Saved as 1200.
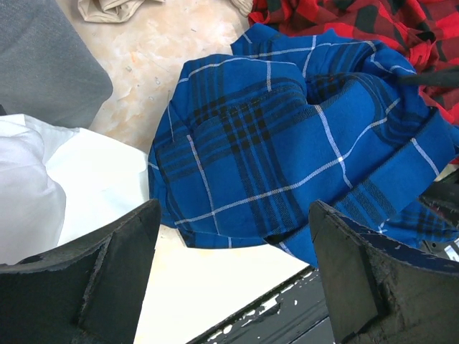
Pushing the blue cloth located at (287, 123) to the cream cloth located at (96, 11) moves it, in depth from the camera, farther
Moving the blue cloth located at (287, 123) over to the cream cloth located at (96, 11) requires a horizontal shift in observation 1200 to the left.
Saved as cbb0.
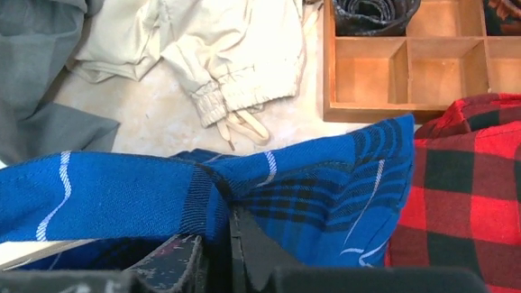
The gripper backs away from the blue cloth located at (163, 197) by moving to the right.
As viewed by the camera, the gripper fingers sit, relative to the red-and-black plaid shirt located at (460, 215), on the left.
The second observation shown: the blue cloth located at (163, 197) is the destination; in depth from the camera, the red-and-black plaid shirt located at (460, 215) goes closer
